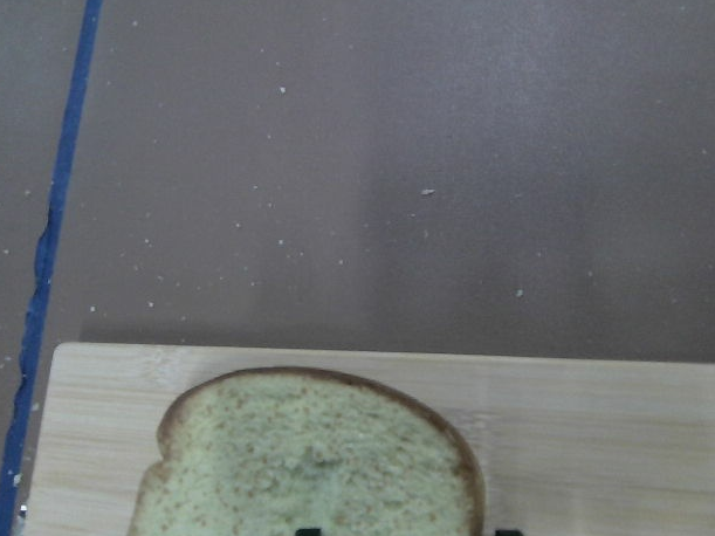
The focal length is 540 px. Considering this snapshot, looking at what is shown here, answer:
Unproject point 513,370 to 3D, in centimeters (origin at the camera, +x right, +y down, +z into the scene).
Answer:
(5.0, 3.3, 17.5)

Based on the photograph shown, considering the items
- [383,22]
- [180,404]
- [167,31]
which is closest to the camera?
[180,404]

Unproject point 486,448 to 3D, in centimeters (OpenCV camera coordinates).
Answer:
(4.1, 5.7, 17.1)

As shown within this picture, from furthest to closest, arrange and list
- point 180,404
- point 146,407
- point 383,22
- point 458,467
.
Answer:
point 383,22 > point 146,407 > point 180,404 > point 458,467

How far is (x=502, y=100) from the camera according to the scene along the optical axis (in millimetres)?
211

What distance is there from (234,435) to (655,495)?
12.7cm

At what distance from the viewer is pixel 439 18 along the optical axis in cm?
22.6

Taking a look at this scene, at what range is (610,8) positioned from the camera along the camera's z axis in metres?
0.21

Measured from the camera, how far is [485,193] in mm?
205

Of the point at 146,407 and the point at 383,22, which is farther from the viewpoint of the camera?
the point at 383,22

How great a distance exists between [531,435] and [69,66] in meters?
0.27

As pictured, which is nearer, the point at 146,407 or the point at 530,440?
the point at 530,440

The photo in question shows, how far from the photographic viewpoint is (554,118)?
0.20 meters

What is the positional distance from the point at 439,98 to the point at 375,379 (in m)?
0.12

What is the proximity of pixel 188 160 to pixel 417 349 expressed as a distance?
132 millimetres

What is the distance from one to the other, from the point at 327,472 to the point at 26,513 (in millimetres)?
129

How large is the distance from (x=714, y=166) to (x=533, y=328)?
8.4 cm

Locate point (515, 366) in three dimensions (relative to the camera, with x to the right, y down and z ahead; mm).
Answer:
(51, 32, 175)

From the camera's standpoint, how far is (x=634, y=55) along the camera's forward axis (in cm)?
20.2

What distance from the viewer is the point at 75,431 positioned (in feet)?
0.69

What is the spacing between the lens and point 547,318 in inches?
7.45

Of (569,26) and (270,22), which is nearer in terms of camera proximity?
(569,26)

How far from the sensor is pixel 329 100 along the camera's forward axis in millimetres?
231
